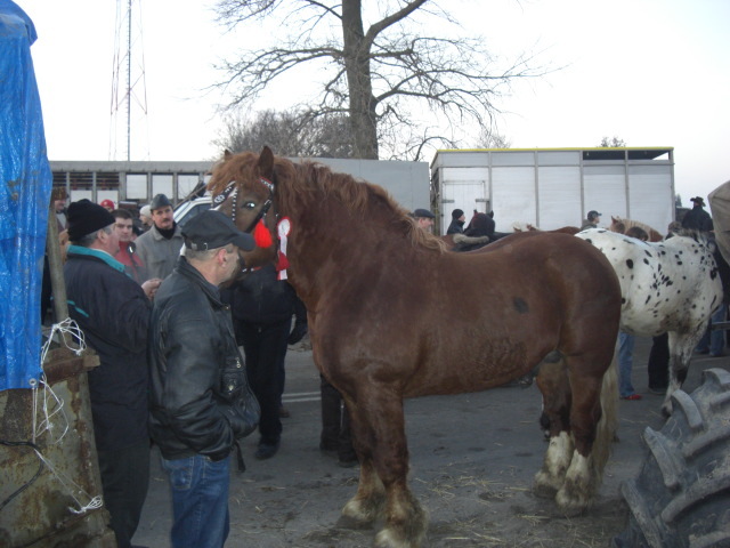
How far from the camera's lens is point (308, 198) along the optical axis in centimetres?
367

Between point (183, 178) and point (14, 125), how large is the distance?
51.6ft

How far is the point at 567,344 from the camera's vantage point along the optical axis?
4.04 m

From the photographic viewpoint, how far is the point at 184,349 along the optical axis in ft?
7.67

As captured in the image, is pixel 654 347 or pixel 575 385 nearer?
pixel 575 385

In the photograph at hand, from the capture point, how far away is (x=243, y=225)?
3.42m

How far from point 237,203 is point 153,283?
792mm

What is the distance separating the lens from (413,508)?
3.53m

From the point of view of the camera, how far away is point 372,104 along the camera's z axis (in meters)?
16.4

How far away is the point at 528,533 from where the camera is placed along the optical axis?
374 centimetres

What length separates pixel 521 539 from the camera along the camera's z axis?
3662 millimetres

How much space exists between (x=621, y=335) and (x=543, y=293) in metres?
3.59

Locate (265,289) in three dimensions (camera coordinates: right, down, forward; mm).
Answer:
(-809, 125, 5113)

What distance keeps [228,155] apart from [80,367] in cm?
169

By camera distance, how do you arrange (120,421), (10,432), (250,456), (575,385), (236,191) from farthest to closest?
(250,456) > (575,385) > (236,191) > (120,421) > (10,432)

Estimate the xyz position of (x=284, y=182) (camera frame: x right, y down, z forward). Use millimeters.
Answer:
(-460, -525, 3609)

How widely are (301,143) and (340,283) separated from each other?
14386 millimetres

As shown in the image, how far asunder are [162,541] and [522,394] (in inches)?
179

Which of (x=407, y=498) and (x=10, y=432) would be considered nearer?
(x=10, y=432)

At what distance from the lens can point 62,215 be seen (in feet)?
30.3

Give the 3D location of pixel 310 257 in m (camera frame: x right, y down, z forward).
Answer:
(-0.32, -0.10, 3.69)

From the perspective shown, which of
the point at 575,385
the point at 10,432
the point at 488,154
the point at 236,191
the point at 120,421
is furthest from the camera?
the point at 488,154
